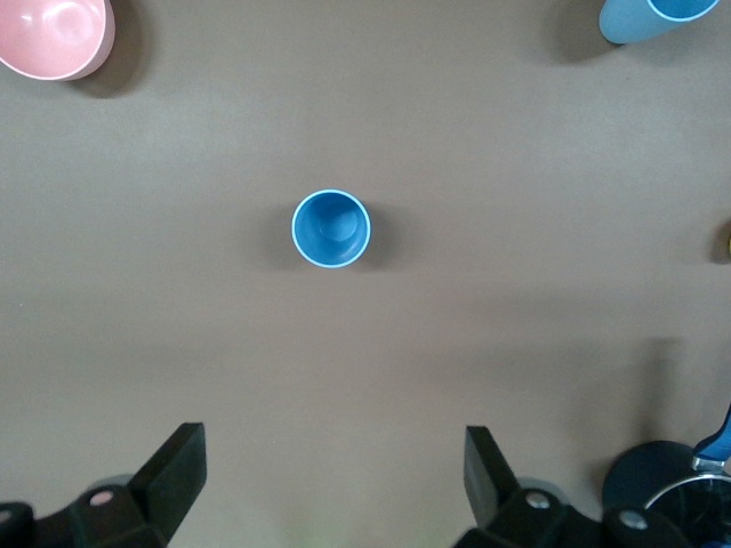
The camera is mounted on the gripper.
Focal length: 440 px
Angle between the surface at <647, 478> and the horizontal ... 82 deg
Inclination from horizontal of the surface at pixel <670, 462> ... 84 deg
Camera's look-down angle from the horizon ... 79 deg
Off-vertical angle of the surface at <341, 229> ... 86 deg
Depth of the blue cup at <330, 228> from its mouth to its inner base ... 99 millimetres
